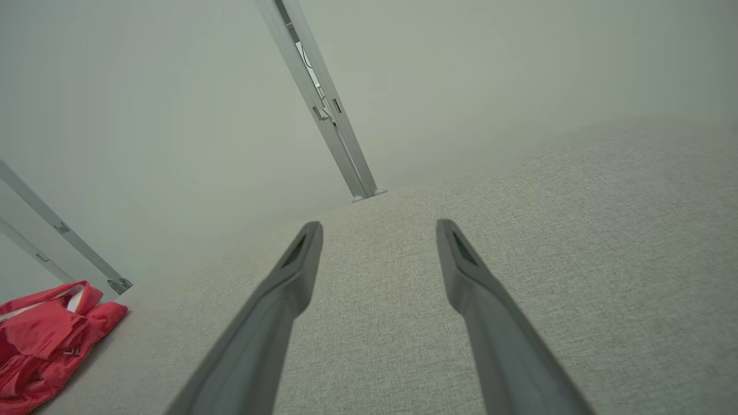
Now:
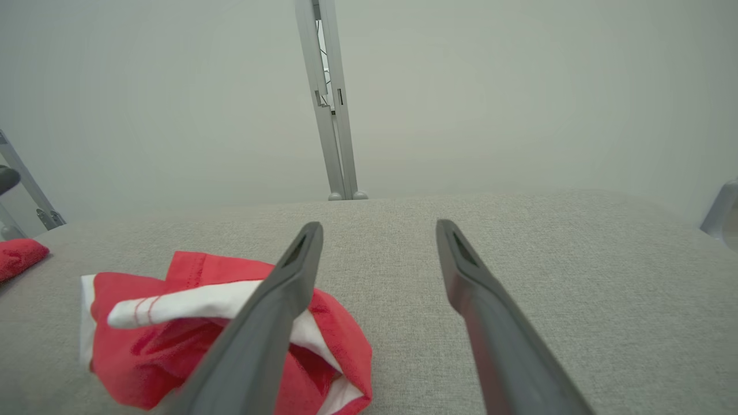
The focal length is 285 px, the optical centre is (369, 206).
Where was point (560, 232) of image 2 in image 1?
[574, 171]
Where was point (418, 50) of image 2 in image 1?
[396, 39]
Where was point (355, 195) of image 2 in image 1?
[375, 192]
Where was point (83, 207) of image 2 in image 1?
[145, 267]
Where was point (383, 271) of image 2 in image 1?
[409, 251]
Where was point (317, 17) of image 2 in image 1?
[295, 39]
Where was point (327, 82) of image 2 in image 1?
[322, 97]
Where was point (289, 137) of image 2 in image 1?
[301, 156]
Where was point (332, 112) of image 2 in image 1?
[333, 123]
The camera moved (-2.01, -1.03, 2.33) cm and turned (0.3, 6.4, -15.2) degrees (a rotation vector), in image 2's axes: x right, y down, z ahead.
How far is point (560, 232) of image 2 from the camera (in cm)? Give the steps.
Same point in image 1: (574, 171)
Lens distortion: small
Corrected for the turn = (574, 171) rotated by (-0.3, -6.4, 15.2) degrees = (531, 222)
Parallax in x = 531 − 560 = -29 px
Pixels from centre = 531 − 369 = 162 px
Depth = (focal length × move right − pixels from centre × move ahead) ÷ parallax = (285 × (-2.01) − 162 × 2.33) ÷ (-29) = (-572.85 − 377.46) ÷ (-29) = -950.31 ÷ (-29) = 32.8 cm
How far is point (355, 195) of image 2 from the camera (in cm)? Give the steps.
Same point in image 1: (375, 192)
Lens distortion: small
Corrected for the turn = (375, 192) rotated by (-0.3, -6.4, 15.2) degrees = (347, 191)
Parallax in x = 347 − 355 = -8 px, too small to triangulate
Estimated depth ≈ 76.8 cm
